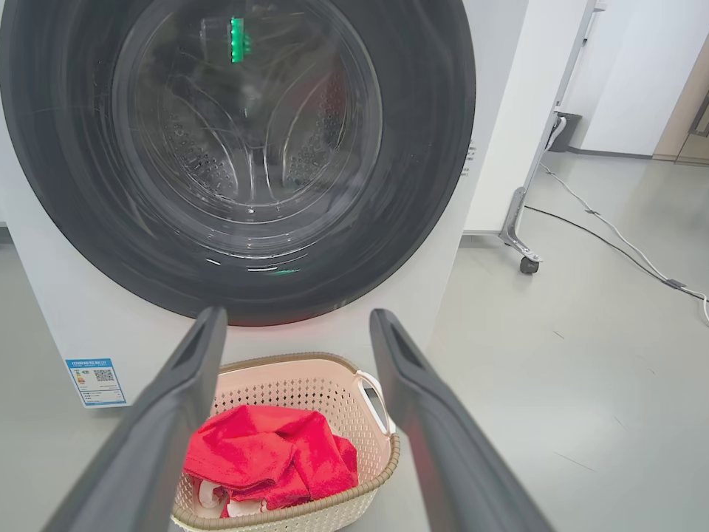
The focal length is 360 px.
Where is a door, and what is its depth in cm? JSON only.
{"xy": [237, 148], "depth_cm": 46.2}
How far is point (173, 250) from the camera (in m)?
0.45
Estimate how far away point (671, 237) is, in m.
1.53
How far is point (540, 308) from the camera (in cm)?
98.4
